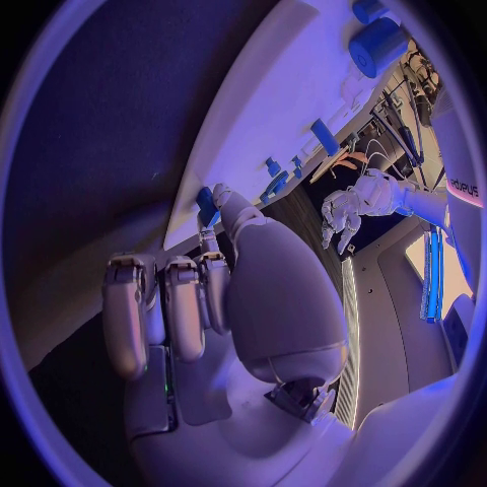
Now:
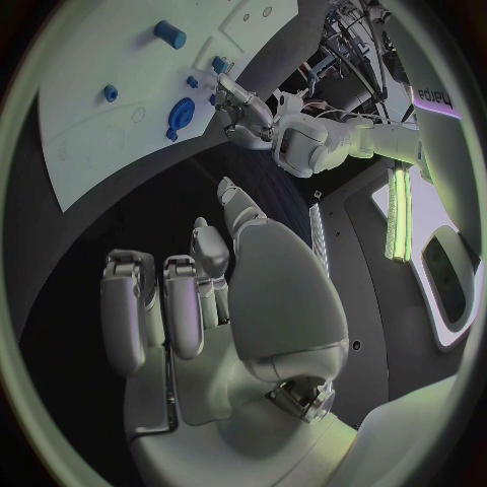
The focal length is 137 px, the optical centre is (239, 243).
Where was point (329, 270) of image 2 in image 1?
[360, 329]
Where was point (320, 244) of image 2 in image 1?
[351, 297]
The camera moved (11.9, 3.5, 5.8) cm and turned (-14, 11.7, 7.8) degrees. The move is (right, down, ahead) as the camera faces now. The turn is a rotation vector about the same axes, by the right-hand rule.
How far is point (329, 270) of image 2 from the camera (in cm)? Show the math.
Same point in image 1: (360, 329)
Lens distortion: too large to triangulate
Estimated depth ≈ 157.9 cm
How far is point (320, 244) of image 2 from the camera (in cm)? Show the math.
Same point in image 1: (351, 297)
Lens distortion: too large to triangulate
Estimated depth ≈ 197.6 cm
